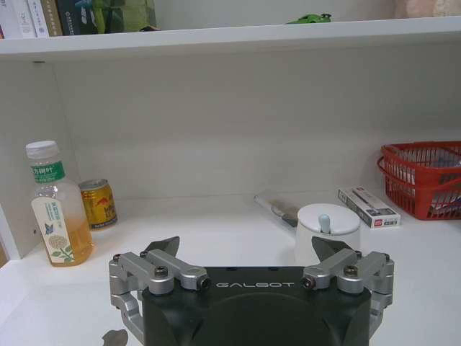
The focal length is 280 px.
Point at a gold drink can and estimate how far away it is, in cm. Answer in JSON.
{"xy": [97, 205], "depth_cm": 55.9}
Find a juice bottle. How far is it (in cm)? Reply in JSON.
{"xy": [59, 209], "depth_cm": 43.3}
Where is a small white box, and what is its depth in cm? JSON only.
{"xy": [369, 207], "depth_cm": 56.8}
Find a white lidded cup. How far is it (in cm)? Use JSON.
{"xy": [328, 233], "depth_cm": 36.3}
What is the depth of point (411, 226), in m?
0.537
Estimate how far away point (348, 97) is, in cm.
63.4
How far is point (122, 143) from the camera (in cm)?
67.0
